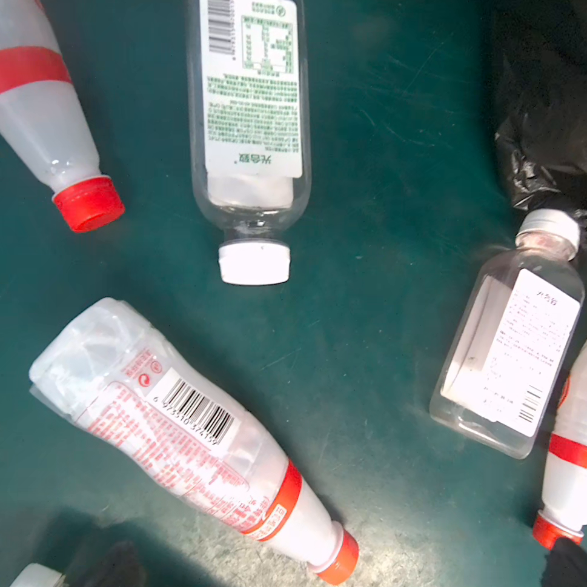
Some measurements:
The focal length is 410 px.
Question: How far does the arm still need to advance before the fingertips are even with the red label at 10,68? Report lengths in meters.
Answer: The red label at 10,68: 0.156 m.

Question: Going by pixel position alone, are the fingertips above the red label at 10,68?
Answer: No.

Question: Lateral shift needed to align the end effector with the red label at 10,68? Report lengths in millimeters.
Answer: Something like 150 mm left.

